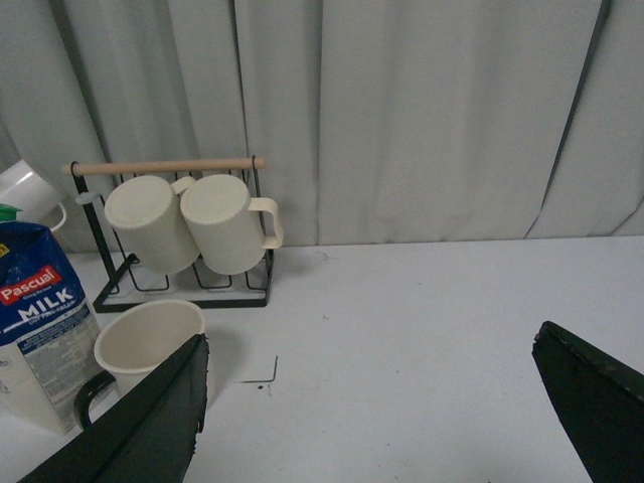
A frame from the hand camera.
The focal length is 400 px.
The distance from the fingertips to the cup at (146, 343) is 14.3 in.
In the left-right direction, the milk at (40, 322) is displaced from the claw by 9.4 in to the left.
